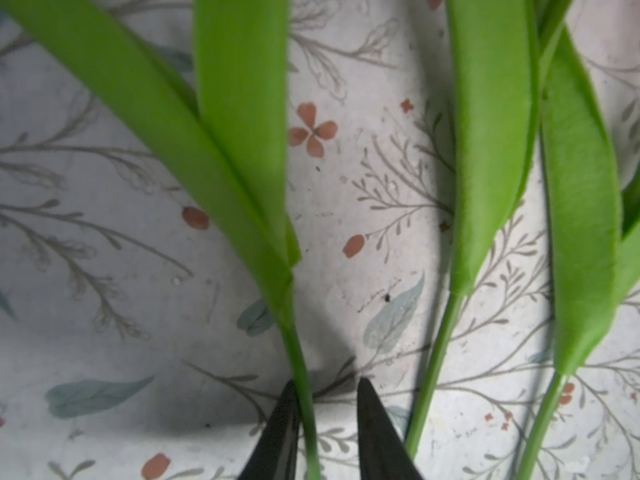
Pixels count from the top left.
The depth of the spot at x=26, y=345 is 8 cm.
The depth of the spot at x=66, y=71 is 7 cm.
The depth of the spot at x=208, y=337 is 9 cm.
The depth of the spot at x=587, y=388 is 12 cm.
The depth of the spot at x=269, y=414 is 10 cm.
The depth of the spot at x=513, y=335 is 10 cm.
